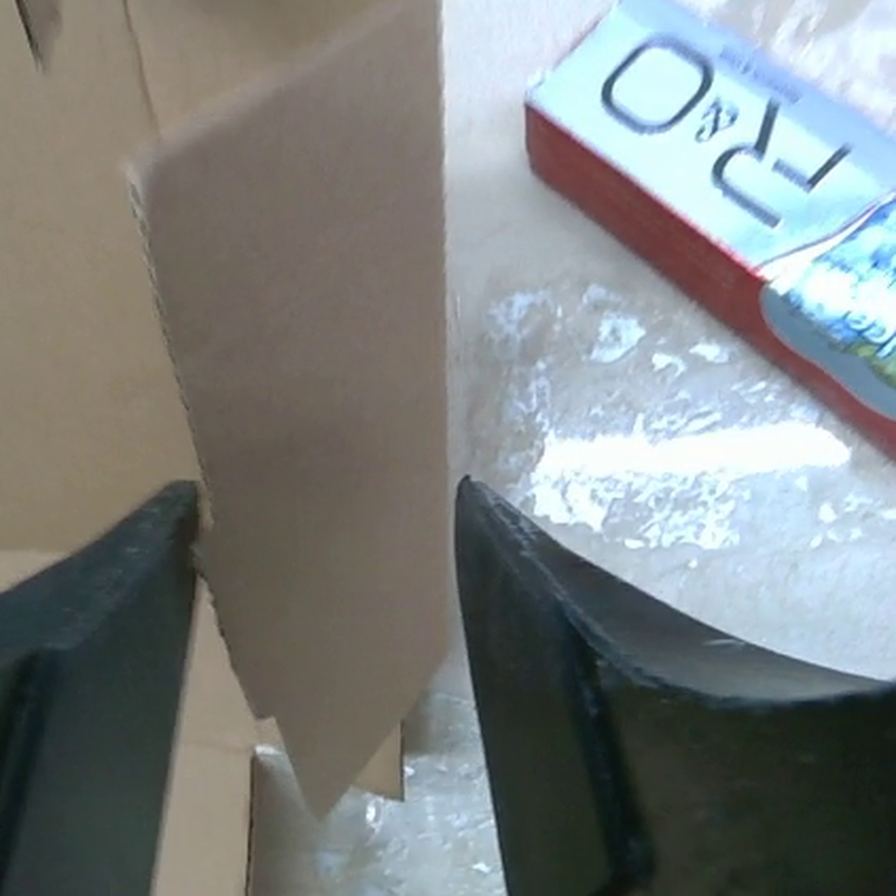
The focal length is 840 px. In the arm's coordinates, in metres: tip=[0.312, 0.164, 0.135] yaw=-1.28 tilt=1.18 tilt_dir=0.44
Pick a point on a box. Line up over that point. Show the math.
Box: pixel (812, 229)
Spot straight below the gripper: (324, 500)
Gap right in the picture ≈ 0.099 m
Gap up in the picture ≈ 0.070 m
Picture right, in the arm's axes = (cos(yaw), sin(yaw)) = (cos(-1.28), sin(-1.28)) = (0.287, -0.958)
Picture up, in the arm's axes = (-sin(yaw), cos(yaw)) = (0.958, 0.287)
Move = gap right × picture right + gap up × picture up = 0.099 × (0.287, -0.958) + 0.070 × (0.958, 0.287) = (0.095, -0.075) m
Goal = tip + move = (0.312, 0.164) + (0.095, -0.075) = (0.407, 0.089) m
Length of the move = √(0.095² + (-0.075)²) = 0.121 m
Lined up already (within 0.02 m)? 0.121 ≥ 0.02, so no
